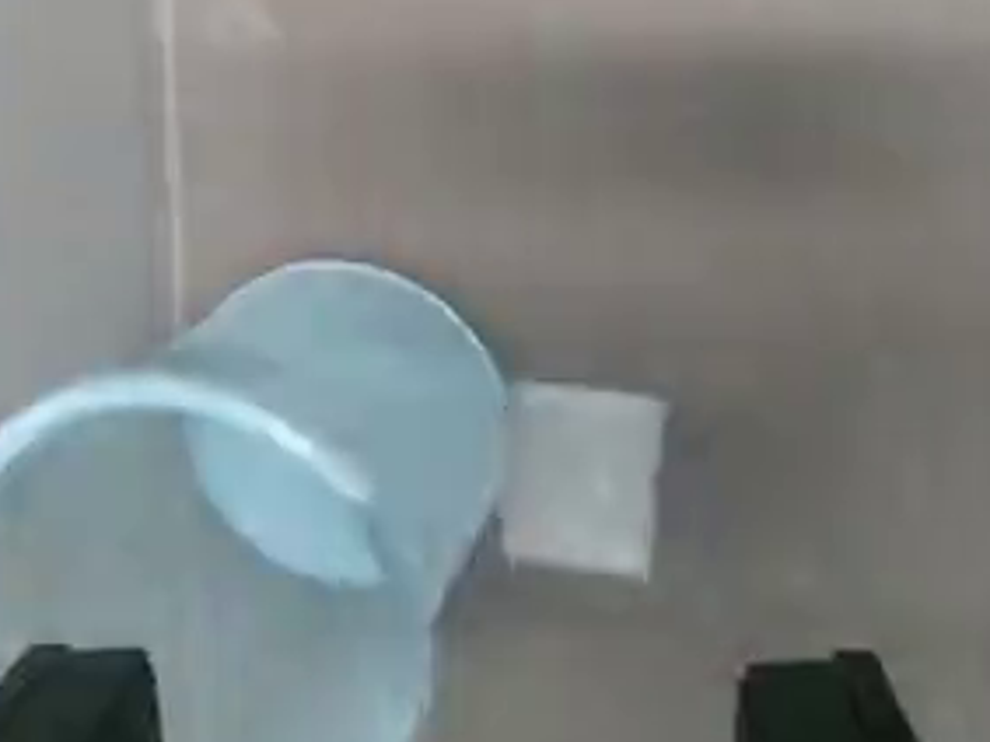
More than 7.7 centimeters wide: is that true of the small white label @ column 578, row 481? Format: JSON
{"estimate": false}
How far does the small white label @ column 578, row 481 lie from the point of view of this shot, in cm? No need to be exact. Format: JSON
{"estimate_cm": 32}
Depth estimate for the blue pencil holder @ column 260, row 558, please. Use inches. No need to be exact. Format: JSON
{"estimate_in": 13}
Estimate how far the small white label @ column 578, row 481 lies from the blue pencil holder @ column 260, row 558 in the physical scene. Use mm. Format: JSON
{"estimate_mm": 84}
